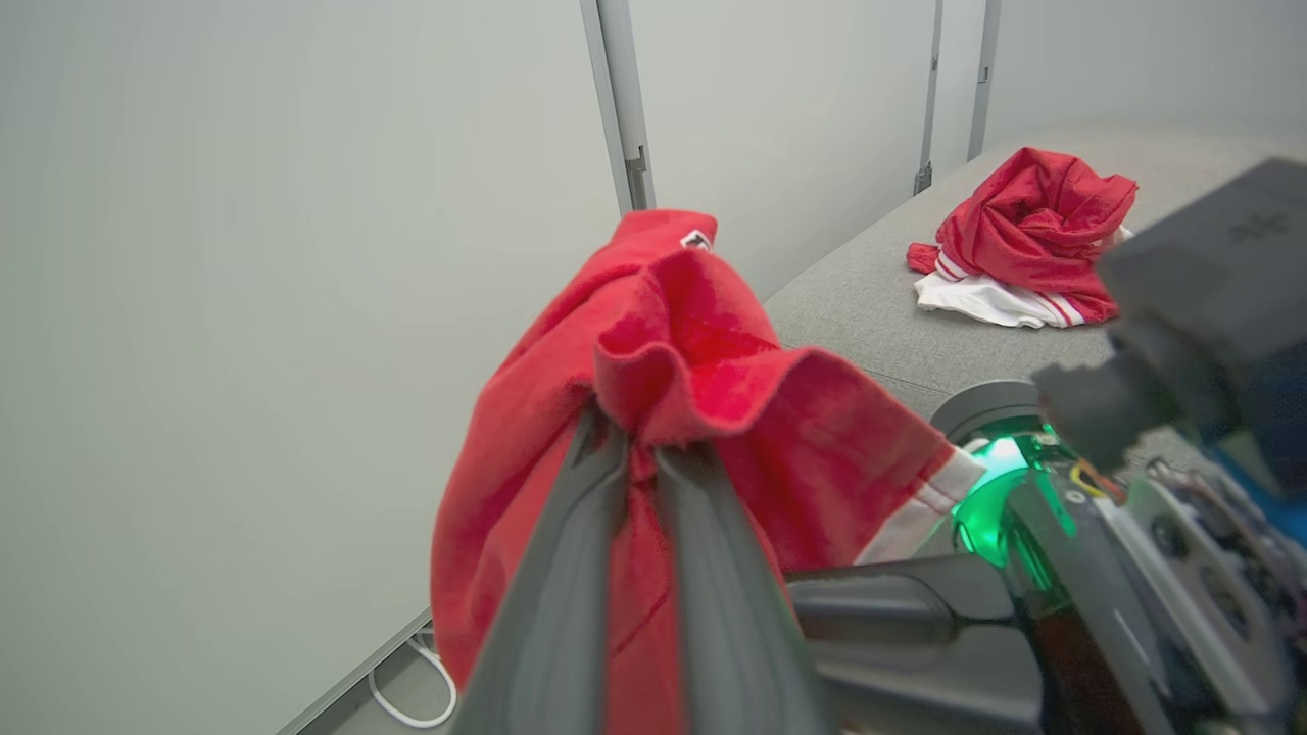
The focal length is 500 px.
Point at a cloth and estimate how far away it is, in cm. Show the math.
Pixel: (1023, 238)
Opposite edges: (1005, 325), (1034, 148)
Size in the image = √((1034 - 1005)² + (325 - 148)²) = 179 px
Actual size ≈ 15.4 cm
Distance = focal length × actual size / size in the image = 500 × 15.4 / 179 = 43.0 cm
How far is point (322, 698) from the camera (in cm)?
53.8
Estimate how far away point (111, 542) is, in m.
0.377
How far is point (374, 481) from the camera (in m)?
0.526
